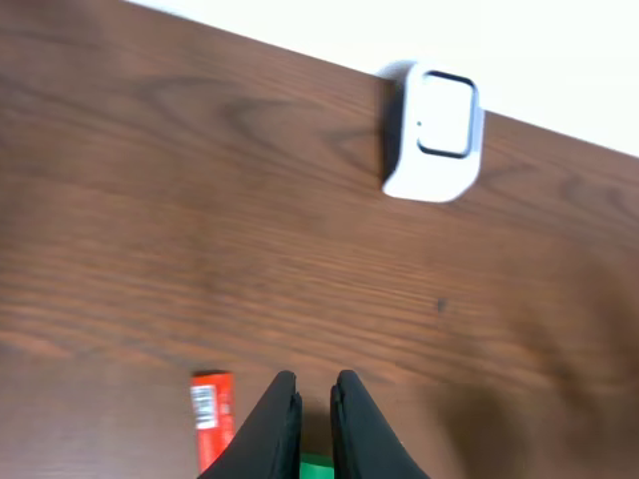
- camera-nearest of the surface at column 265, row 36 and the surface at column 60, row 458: the surface at column 60, row 458
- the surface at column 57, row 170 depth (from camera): 368mm
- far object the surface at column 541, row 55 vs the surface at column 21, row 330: the surface at column 541, row 55
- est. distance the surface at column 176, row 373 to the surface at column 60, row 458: 98mm
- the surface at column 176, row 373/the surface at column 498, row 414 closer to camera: the surface at column 176, row 373
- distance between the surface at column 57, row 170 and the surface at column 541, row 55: 507mm
